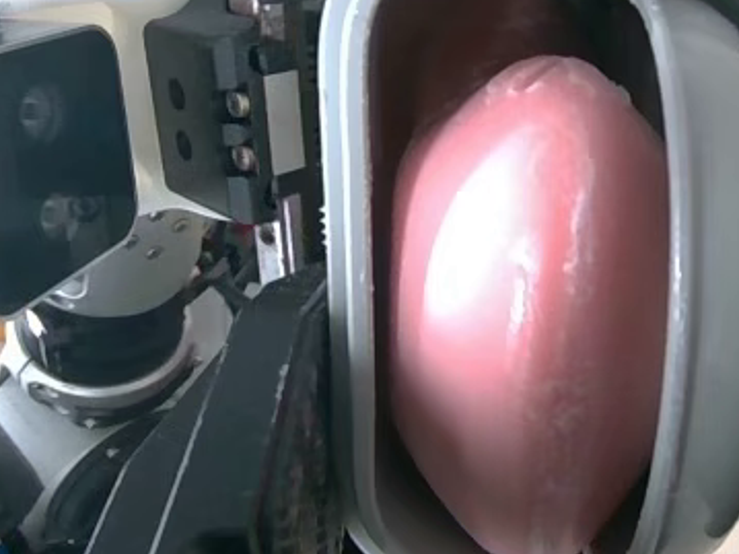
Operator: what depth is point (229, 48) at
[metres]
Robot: about 0.136 m
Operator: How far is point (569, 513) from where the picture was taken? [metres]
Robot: about 0.064 m
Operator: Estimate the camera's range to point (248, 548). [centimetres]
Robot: about 6.0 cm
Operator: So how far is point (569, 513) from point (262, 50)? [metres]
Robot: about 0.100 m
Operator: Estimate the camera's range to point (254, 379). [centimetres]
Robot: about 6.6 cm
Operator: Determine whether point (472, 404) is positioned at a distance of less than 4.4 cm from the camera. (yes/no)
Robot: no
